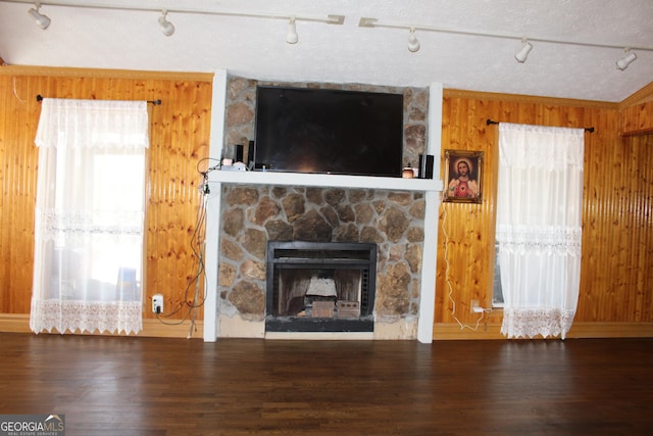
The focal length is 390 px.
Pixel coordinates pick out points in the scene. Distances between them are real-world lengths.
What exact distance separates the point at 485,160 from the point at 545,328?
5.68 feet

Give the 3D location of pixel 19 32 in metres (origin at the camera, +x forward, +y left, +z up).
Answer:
(3.15, 2.46, 1.49)

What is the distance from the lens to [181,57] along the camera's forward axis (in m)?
3.37

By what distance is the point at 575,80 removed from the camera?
364cm

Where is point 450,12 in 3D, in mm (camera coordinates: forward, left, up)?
(2867, -903, 1495)

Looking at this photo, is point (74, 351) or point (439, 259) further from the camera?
point (439, 259)

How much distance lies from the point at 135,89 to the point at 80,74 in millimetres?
484

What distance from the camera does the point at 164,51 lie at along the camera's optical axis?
330 cm

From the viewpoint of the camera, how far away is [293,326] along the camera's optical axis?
11.9ft

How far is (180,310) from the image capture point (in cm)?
358

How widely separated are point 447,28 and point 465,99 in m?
0.95

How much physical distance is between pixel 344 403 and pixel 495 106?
3.04 m

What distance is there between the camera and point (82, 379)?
8.64 ft

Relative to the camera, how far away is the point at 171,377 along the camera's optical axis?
2.71 metres

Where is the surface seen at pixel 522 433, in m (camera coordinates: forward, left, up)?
(2.16, -1.08, -1.18)

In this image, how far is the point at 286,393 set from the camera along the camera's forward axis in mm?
2514

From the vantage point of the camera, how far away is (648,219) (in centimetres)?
406

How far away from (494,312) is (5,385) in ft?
12.8

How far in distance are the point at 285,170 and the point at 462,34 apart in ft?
5.88

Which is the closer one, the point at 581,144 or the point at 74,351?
the point at 74,351
